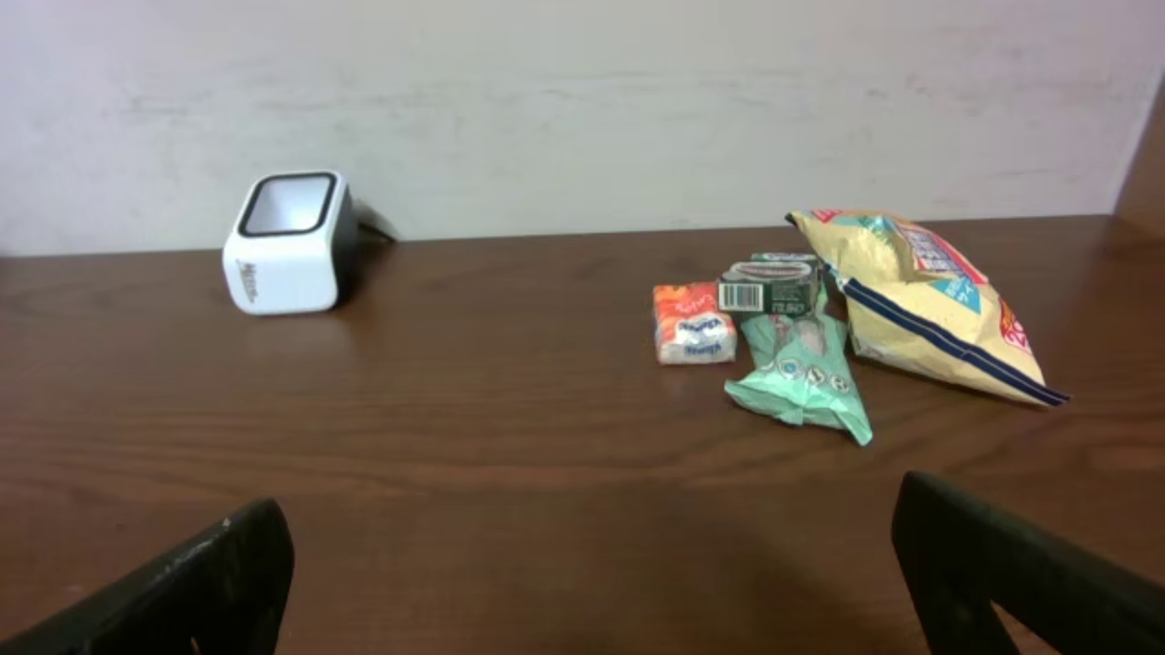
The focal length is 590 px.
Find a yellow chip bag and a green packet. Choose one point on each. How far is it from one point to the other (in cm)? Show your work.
Yellow chip bag: at (936, 326), depth ~ 34.8 cm
Green packet: at (798, 390), depth ~ 33.8 cm
Difference in the image plane ~ 9.4 cm
Depth difference = 34.8 - 33.8 = 1.0 cm
Total distance = sqrt(difference in the image plane**2 + depth difference**2) = sqrt(9.4**2 + 1.0**2) = 9.5 cm
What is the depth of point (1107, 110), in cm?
55.7
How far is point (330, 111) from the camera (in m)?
0.54
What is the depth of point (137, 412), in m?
0.39
